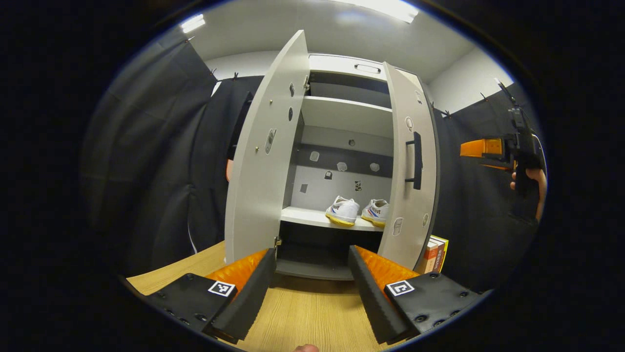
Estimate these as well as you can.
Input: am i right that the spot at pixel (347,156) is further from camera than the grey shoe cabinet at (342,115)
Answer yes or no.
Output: yes
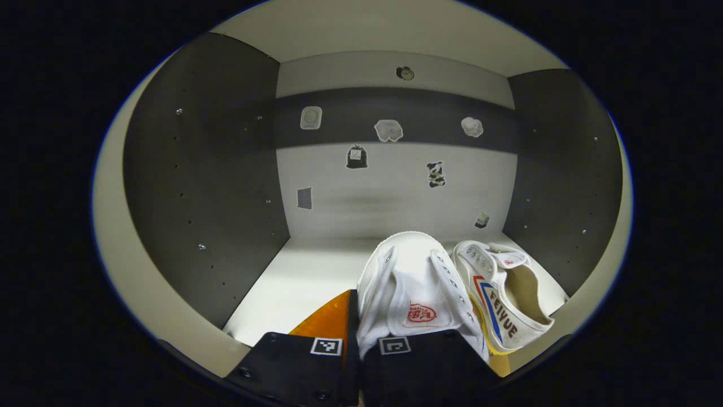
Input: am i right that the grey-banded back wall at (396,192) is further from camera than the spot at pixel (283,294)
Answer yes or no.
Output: yes
